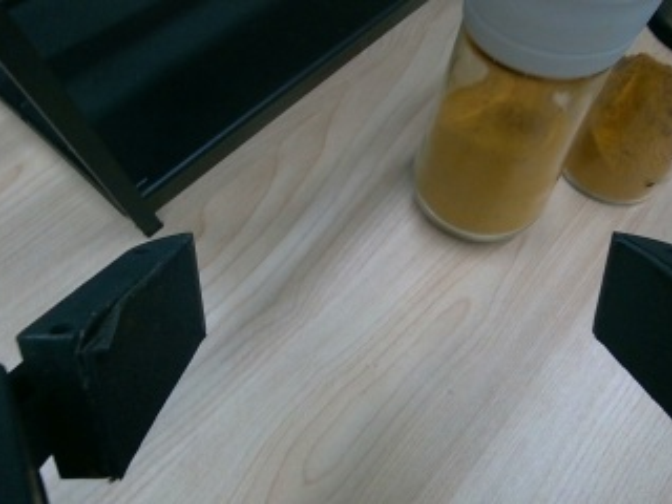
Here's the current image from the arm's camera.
- the spot at pixel 91,120 depth from viewpoint (metres): 0.280
- the spot at pixel 624,288 observed depth (metres): 0.087
- more remote of the spot at pixel 232,30 and the spot at pixel 106,376: spot at pixel 232,30
- farther object (the spot at pixel 40,206 | the spot at pixel 507,192): spot at pixel 40,206
- sensor-to-spot at pixel 242,51 distance (metres): 0.307
